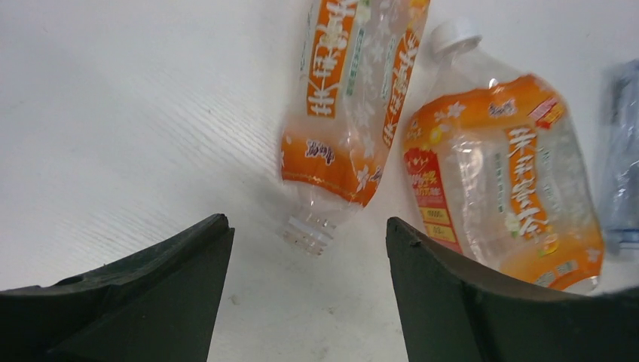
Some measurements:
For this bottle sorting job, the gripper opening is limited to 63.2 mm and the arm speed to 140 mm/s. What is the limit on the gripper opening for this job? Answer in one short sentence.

The gripper opening is limited to 63.2 mm.

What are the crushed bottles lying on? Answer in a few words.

A pale, flat surface

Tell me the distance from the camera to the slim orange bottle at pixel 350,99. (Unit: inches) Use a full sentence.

Looking through the camera, the slim orange bottle at pixel 350,99 is about 7.4 inches away.

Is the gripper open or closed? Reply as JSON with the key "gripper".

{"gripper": "open"}

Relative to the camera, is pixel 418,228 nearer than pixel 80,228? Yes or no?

no

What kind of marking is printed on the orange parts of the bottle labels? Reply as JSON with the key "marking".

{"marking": "white lettering"}

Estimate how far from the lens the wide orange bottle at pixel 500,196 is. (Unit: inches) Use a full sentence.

Along the camera's viewing axis, the wide orange bottle at pixel 500,196 is 7.8 inches out.

